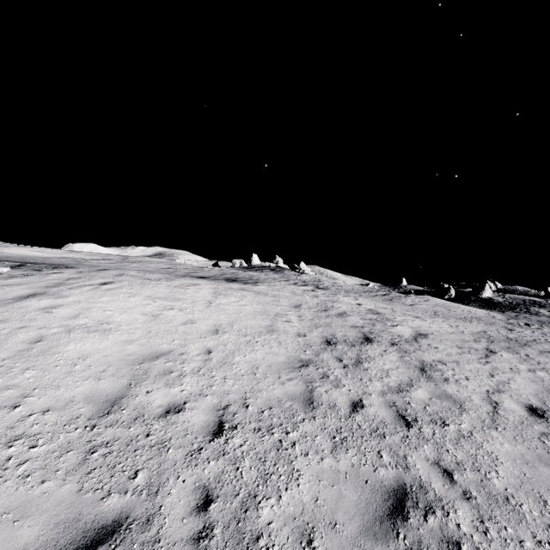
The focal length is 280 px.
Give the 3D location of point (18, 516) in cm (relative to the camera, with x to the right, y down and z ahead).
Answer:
(-309, 291, 332)

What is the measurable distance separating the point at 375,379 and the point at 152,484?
6147mm

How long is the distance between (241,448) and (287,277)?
31.5 m

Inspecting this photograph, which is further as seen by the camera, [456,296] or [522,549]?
[456,296]

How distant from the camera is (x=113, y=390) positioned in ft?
18.6

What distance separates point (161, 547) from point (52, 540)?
122cm

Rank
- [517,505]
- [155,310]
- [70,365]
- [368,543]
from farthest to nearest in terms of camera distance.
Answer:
[155,310], [70,365], [517,505], [368,543]

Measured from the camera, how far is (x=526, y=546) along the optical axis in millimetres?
3750

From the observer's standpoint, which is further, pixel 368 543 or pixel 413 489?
pixel 413 489

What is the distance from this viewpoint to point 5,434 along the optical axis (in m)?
4.34

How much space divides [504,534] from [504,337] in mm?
15550

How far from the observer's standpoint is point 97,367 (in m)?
6.25

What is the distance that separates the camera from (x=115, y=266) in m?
22.5

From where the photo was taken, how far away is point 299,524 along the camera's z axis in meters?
3.66

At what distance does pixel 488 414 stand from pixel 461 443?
1.95 meters

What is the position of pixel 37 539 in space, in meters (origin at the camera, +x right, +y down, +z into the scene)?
(-2.70, 3.00, 3.12)

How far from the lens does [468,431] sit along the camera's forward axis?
20.0 ft

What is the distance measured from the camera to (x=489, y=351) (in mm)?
12188

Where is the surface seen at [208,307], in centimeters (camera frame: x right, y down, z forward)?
(-274, 133, 1133)

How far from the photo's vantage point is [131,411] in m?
5.27

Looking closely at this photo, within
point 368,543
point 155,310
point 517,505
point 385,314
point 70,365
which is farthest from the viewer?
point 385,314

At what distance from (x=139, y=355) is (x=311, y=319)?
7828 millimetres

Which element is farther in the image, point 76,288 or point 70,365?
point 76,288
